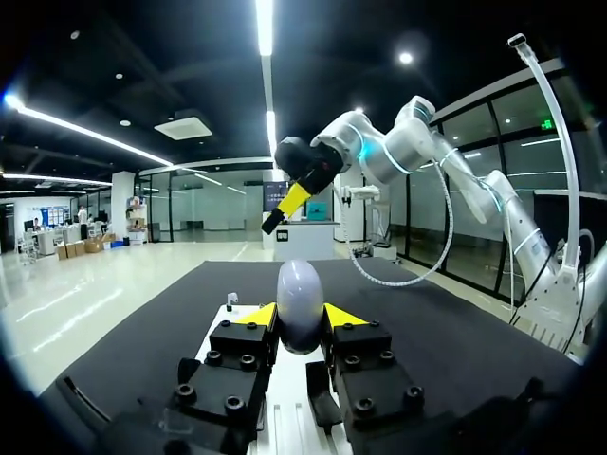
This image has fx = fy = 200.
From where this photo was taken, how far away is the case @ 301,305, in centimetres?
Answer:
Around 9.7 centimetres.
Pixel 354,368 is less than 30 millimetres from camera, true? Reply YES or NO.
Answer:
NO
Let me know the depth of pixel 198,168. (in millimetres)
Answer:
Pixel 198,168 sits about 4779 millimetres away.
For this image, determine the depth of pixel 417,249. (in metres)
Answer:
The depth is 3.132 metres.
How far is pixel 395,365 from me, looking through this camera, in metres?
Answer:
Maybe 0.061 metres.
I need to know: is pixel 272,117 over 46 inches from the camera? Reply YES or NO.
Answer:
YES
